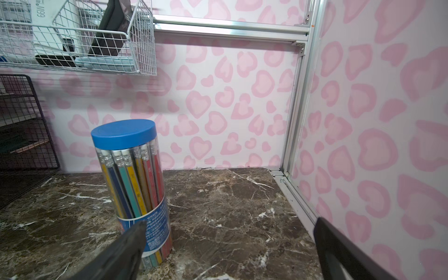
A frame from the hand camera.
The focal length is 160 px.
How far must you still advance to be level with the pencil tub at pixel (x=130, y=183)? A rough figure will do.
8 centimeters
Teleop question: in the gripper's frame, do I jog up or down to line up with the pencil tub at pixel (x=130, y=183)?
down
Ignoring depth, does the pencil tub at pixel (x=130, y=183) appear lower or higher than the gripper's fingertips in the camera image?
higher
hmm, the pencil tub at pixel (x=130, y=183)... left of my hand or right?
left
